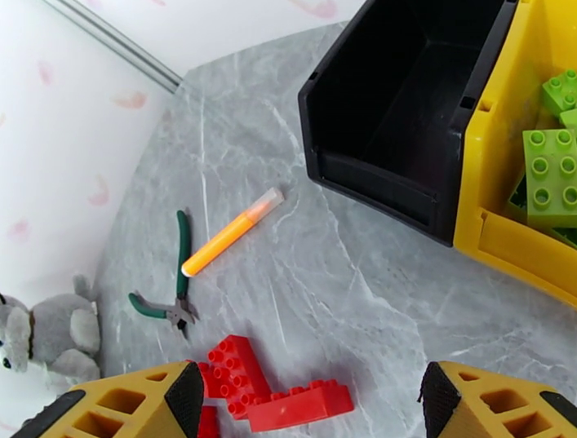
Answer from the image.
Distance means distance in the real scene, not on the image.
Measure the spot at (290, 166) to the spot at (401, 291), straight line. roughly 158 millimetres
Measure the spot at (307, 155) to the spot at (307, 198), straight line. roughly 55 millimetres
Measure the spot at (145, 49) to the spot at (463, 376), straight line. roughly 708 millimetres
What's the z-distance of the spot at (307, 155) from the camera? Its depth is about 240 millimetres.
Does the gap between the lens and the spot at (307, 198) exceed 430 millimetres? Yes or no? no
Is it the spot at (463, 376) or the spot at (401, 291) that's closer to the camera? Should be the spot at (463, 376).
